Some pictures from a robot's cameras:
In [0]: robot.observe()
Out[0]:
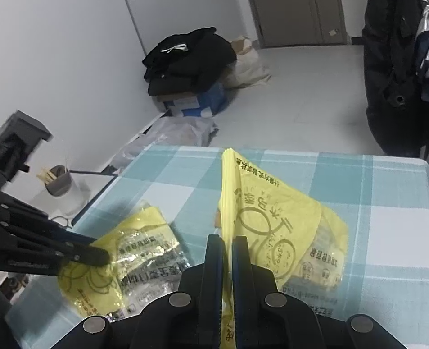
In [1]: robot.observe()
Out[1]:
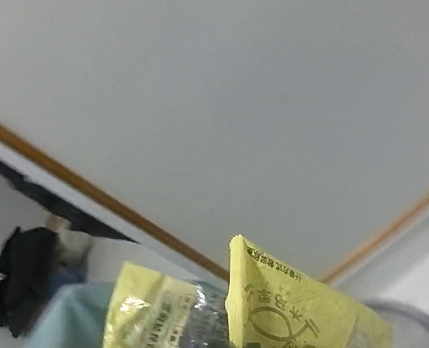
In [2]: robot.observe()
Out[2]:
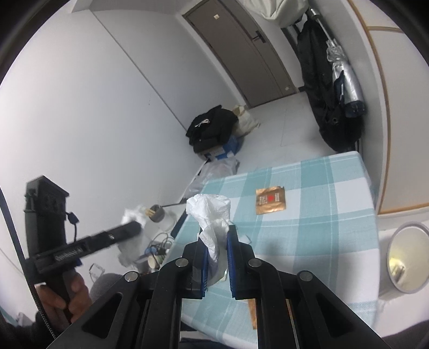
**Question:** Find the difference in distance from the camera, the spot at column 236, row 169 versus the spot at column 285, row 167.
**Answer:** About 97.1 cm

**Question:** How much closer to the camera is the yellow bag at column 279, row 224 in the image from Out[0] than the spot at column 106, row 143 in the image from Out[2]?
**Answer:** 78.9 cm

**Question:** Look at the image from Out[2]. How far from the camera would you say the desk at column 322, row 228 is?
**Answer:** About 20.9 cm

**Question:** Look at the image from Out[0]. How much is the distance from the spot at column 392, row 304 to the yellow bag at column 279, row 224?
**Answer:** About 13.0 cm

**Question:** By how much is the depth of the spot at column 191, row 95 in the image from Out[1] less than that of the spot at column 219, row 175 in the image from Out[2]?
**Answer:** 87.9 cm

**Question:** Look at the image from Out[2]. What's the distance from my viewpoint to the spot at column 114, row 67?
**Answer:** About 97.2 cm

